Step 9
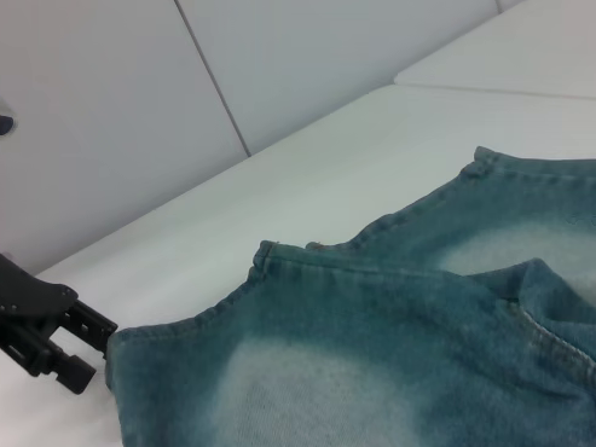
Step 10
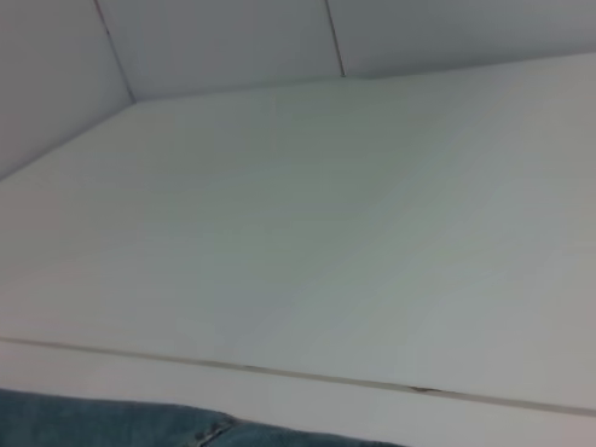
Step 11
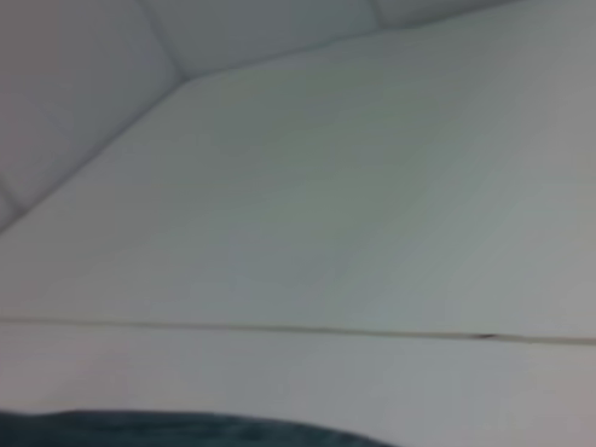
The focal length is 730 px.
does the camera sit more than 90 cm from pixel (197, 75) yes
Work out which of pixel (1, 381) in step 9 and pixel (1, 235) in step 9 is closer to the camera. pixel (1, 381) in step 9
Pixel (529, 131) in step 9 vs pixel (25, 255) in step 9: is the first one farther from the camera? no
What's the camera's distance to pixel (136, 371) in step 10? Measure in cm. 49.1 cm
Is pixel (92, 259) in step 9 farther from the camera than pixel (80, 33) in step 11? no
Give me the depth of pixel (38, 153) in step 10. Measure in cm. 100.6 cm
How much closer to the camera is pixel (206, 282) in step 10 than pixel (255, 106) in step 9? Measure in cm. 27.8 cm
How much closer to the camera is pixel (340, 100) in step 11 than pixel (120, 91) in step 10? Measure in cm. 27.8 cm
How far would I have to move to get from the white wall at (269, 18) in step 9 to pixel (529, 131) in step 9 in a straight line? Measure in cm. 35.5 cm
